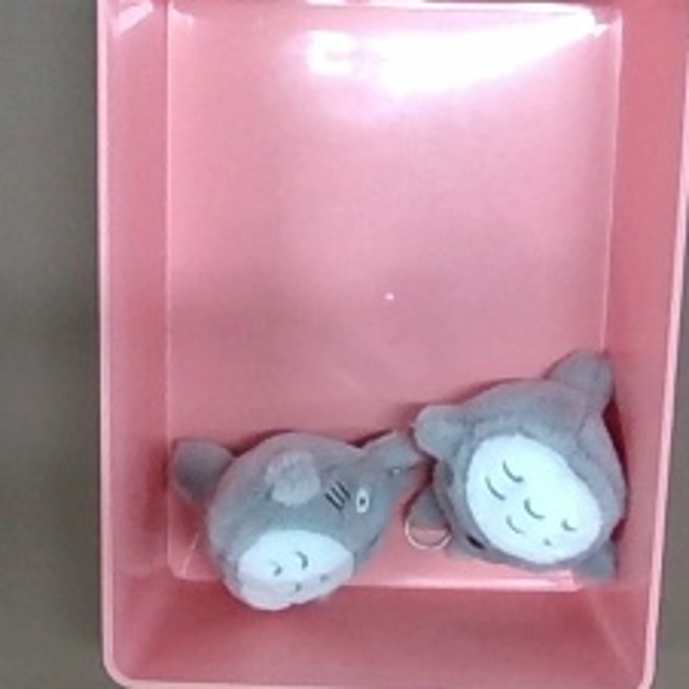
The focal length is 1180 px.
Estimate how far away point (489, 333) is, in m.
0.590
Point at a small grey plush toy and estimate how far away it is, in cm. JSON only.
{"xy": [531, 495], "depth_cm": 52.9}
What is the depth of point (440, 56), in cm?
56.8
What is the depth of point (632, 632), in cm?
52.9
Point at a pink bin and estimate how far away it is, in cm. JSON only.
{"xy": [394, 166], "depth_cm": 57.7}
